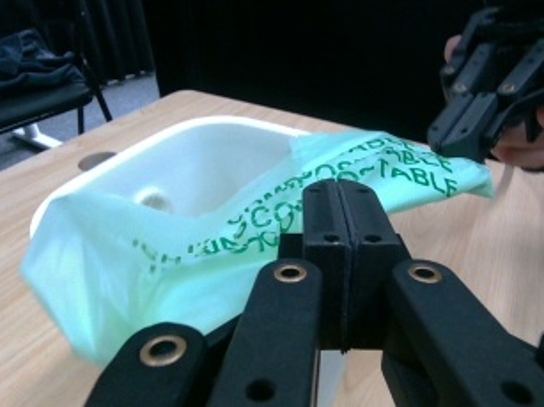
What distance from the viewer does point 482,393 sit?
4.6 cm

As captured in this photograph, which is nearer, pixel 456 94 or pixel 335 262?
pixel 335 262

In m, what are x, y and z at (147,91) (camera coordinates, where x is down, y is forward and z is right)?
(-0.663, 2.298, -0.725)

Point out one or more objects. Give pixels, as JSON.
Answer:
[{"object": "bag film", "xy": [217, 245]}]

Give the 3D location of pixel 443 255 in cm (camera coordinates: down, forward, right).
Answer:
(4.8, 34.2, 15.8)

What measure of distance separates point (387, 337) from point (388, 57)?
1245mm

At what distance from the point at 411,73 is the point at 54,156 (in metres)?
1.024

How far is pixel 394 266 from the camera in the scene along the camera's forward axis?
0.077 m

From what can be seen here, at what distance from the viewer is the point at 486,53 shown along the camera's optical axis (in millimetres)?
202

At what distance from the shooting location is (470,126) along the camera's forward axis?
0.164 meters

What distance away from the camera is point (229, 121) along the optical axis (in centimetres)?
21.4

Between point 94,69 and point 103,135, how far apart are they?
1985mm

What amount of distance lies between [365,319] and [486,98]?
14.1 cm

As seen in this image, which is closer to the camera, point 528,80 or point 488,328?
point 488,328

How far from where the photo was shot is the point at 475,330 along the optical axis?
56 millimetres

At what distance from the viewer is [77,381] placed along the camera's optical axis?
26.3cm

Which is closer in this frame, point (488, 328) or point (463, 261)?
point (488, 328)

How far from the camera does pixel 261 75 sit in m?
1.427
